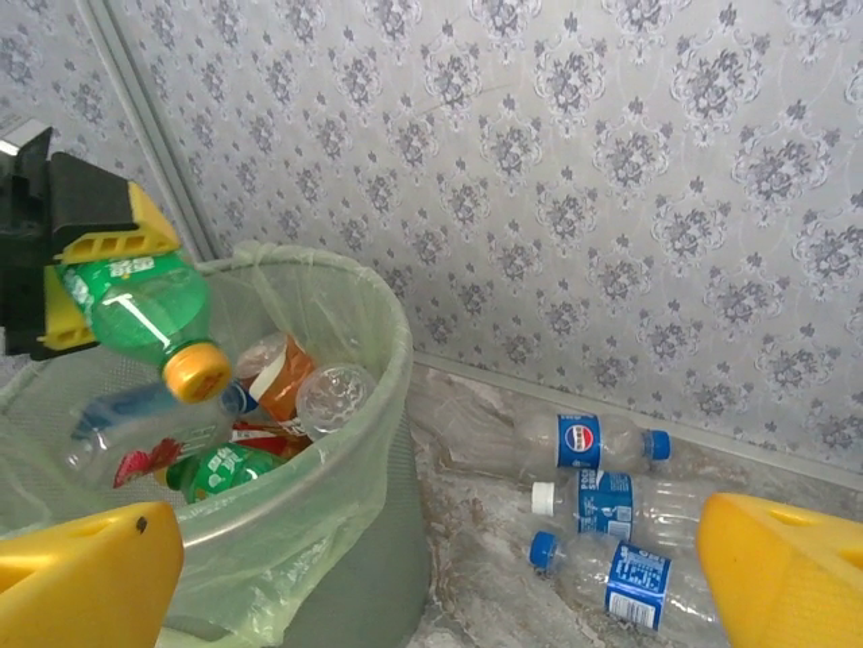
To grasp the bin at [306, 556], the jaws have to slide left.
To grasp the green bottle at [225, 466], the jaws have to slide left.
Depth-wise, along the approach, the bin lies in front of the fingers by 11.8 centimeters.
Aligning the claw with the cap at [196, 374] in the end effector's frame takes 11.8 centimeters left and 6.1 centimeters down.
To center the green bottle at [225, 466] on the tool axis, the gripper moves 15.3 centimeters left and 18.8 centimeters down.
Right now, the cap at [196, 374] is 20.5 centimeters from the gripper tips.
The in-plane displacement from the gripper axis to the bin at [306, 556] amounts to 6.4 centimeters left and 14.4 centimeters down.
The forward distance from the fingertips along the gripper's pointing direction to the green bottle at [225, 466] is 23.7 centimeters.
